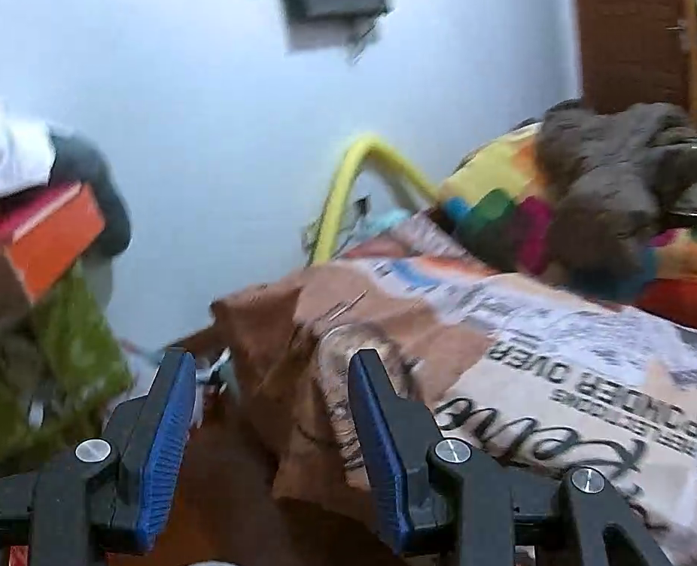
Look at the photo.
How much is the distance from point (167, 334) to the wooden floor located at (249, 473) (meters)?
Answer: 0.57 m
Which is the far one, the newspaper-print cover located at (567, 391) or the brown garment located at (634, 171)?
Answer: The brown garment
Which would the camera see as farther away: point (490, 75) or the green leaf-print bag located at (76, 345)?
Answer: Point (490, 75)
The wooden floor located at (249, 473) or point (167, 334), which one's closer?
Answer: The wooden floor located at (249, 473)
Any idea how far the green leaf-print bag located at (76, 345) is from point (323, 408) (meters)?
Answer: 0.47 m
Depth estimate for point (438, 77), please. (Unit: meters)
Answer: 1.83 m
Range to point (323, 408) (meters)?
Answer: 0.60 m
